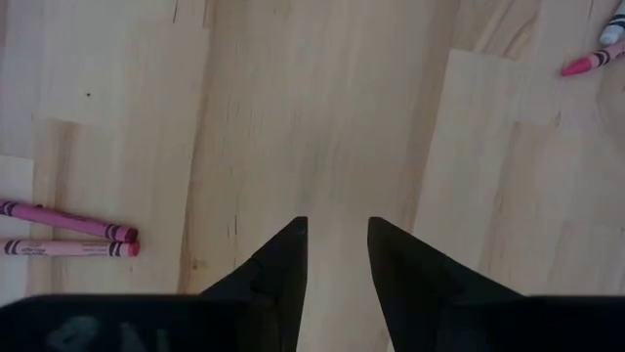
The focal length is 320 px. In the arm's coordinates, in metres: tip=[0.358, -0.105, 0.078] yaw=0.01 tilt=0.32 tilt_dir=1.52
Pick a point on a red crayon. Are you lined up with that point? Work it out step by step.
Red crayon: at (593, 62)
Spot straight below the gripper: (329, 205)
Error right in the image ~ 0.149 m
Error up in the image ~ 0.083 m
Image right, in the arm's axes = (cos(yaw), sin(yaw)) = (cos(0.01), sin(0.01)) = (1.000, 0.010)
Image up, in the arm's axes = (-sin(yaw), cos(yaw)) = (-0.010, 1.000)
Move = error right * image right + error up * image up = 0.149 * (1.000, 0.010) + 0.083 * (-0.010, 1.000) = (0.148, 0.084) m
Goal = tip + move = (0.358, -0.105) + (0.148, 0.084) = (0.506, -0.021) m
Length of the move = sqrt(0.148**2 + 0.084**2) = 0.170 m
Lined up (within 0.02 m)? 0.170 >= 0.02, so no
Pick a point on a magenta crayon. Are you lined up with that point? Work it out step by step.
Magenta crayon: at (122, 234)
Spot straight below the gripper: (329, 205)
Error right in the image ~ -0.122 m
Error up in the image ~ -0.017 m
Image right, in the arm's axes = (cos(yaw), sin(yaw)) = (cos(0.01), sin(0.01)) = (1.000, 0.010)
Image up, in the arm's axes = (-sin(yaw), cos(yaw)) = (-0.010, 1.000)
Move = error right * image right + error up * image up = -0.122 * (1.000, 0.010) + (-0.017) * (-0.010, 1.000) = (-0.122, -0.018) m
Goal = tip + move = (0.358, -0.105) + (-0.122, -0.018) = (0.236, -0.123) m
Length of the move = sqrt((-0.122)**2 + (-0.018)**2) = 0.123 m
Lined up (within 0.02 m)? 0.123 >= 0.02, so no
